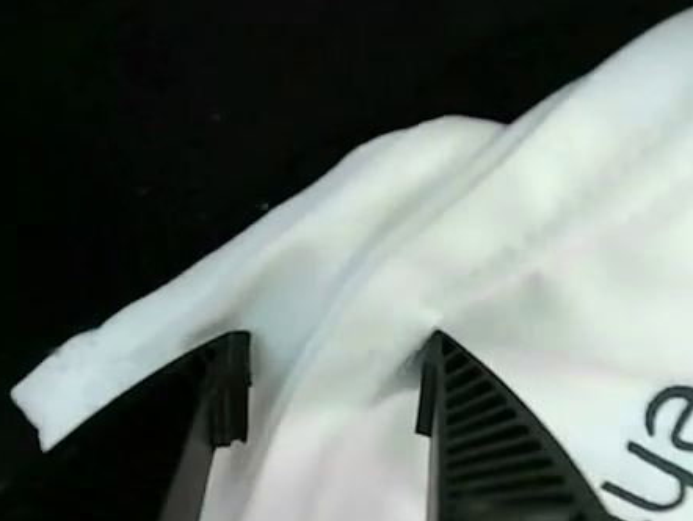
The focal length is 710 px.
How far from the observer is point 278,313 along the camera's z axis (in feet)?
0.439

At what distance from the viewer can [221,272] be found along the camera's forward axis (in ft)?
0.428

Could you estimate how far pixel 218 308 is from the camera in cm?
13.2

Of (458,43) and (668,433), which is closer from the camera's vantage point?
(458,43)

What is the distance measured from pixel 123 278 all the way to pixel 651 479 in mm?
120

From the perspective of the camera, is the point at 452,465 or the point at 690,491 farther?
the point at 690,491

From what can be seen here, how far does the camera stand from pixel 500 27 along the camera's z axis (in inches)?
4.30

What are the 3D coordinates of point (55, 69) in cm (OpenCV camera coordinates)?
(-4.4, -2.9, 10.5)

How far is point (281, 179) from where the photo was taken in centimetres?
12.5

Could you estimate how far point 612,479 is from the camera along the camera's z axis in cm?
16.0

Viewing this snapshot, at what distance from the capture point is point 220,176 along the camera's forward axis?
4.80 inches

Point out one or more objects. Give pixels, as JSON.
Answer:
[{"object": "white cloth", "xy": [475, 251]}]

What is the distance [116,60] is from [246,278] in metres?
0.044

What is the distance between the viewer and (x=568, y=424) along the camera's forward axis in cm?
15.5

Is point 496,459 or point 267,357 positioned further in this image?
point 267,357

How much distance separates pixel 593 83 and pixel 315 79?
47 mm

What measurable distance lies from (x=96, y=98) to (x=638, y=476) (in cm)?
13.5

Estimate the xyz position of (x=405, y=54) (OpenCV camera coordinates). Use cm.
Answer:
(0.9, -3.2, 11.1)
